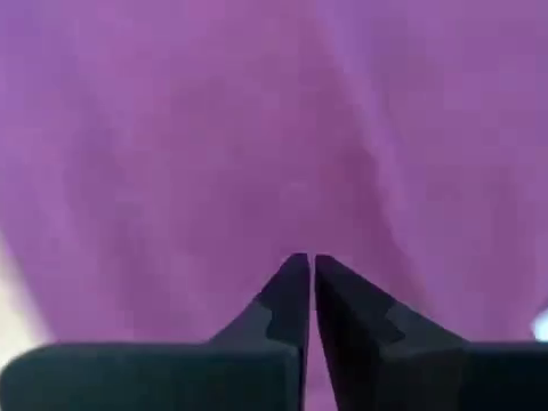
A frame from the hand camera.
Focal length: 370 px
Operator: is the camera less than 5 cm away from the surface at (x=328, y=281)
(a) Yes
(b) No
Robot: (b)
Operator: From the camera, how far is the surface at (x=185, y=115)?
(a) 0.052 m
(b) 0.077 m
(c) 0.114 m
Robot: (c)
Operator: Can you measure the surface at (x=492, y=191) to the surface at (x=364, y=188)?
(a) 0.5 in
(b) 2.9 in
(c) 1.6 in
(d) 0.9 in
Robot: (c)
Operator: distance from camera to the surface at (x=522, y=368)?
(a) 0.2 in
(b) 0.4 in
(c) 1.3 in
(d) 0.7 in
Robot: (c)
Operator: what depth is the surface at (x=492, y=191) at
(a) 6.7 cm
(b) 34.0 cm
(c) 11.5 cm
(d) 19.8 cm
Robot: (c)
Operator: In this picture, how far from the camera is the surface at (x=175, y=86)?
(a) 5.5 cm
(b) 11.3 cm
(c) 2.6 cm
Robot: (b)
